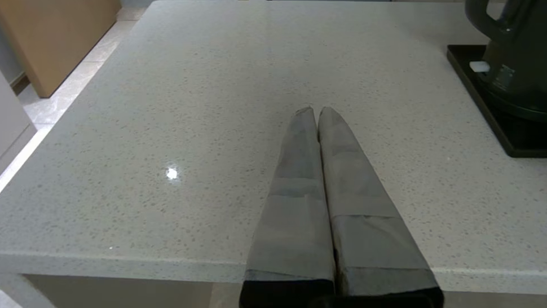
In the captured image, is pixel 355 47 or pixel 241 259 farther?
pixel 355 47

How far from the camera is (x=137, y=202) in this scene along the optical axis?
38.9cm

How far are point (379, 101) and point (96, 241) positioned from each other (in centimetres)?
38.5

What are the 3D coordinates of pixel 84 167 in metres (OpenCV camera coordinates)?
(-0.220, 0.015, 0.427)

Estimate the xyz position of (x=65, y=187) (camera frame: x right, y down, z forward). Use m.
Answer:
(-0.230, 0.037, 0.407)

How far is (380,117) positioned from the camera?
0.48 meters

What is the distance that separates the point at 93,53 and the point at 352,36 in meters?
2.42

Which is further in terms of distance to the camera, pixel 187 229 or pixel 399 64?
pixel 399 64

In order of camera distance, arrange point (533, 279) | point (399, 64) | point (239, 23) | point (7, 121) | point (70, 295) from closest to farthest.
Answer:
point (533, 279)
point (70, 295)
point (399, 64)
point (239, 23)
point (7, 121)

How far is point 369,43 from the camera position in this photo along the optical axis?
24.61 inches

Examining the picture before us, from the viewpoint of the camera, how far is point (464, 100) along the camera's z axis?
1.641 feet

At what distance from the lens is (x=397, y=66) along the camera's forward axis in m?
0.57

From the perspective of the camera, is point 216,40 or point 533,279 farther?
point 216,40

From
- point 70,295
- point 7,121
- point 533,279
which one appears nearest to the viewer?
point 533,279

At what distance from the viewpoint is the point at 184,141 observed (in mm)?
453

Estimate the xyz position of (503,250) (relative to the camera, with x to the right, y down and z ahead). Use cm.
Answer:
(21.6, 9.1, 33.5)

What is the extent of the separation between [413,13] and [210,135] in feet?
1.67

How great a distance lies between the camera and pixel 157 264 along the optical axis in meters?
0.34

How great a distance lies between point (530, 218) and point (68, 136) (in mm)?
537

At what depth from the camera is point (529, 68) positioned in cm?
42.4

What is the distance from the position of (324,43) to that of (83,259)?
48.7cm

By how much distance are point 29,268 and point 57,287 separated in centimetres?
5.8

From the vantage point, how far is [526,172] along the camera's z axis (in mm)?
403
